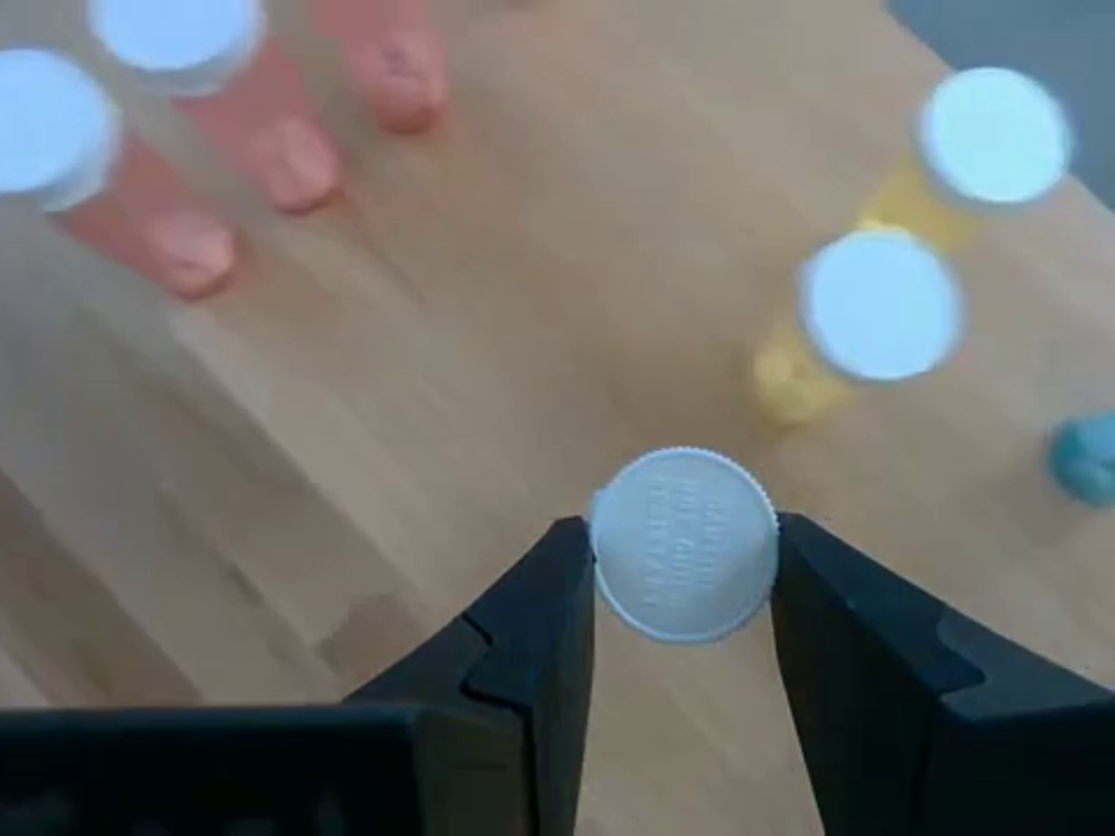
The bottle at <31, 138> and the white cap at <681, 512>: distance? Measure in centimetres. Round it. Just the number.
13
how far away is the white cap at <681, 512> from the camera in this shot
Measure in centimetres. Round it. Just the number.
10
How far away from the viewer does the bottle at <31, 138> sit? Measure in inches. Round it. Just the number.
5
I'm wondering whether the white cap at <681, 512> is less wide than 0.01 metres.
No.
